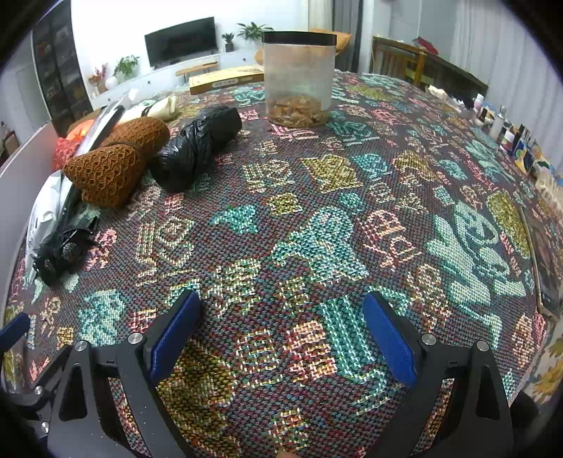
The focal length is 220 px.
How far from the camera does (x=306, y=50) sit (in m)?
0.158

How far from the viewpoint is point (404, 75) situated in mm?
1412

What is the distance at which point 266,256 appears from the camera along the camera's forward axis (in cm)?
13.1

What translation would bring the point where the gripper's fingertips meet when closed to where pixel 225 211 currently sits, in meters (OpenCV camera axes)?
(-0.040, -0.053, 0.024)

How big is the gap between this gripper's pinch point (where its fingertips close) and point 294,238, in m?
0.036

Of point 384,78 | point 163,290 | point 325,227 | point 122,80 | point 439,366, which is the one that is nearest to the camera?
point 439,366

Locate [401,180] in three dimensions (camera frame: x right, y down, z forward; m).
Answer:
(0.113, -0.048, 0.173)

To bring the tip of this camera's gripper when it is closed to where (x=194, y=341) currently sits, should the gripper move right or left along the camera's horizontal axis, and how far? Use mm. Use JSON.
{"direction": "left", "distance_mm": 46}

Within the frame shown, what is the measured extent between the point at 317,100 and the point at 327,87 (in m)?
0.020

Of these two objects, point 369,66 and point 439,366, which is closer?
point 439,366

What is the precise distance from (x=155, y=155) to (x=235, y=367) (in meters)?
0.163

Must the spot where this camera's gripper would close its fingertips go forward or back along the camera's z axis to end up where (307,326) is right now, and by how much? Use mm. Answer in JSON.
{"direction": "back", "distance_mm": 24}

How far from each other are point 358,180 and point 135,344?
0.618ft

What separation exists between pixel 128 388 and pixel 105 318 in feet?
0.314

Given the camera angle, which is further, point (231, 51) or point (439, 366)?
point (231, 51)

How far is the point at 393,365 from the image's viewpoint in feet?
0.219

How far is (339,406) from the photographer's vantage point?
7.6 centimetres

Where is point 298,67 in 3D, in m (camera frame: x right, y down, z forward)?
(0.021, -0.170, 0.176)

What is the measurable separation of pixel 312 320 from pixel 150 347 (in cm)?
7.9

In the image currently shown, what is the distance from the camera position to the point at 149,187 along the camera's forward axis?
176mm

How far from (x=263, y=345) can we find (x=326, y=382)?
38 mm

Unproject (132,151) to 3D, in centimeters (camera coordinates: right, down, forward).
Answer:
(-13.4, -7.5, 15.6)

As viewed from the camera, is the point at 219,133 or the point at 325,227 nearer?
the point at 325,227

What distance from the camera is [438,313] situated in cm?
10.0

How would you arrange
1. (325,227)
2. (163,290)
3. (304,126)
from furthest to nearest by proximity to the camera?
(304,126)
(325,227)
(163,290)

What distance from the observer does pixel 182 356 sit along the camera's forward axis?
0.094 m

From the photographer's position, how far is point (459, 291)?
107 millimetres
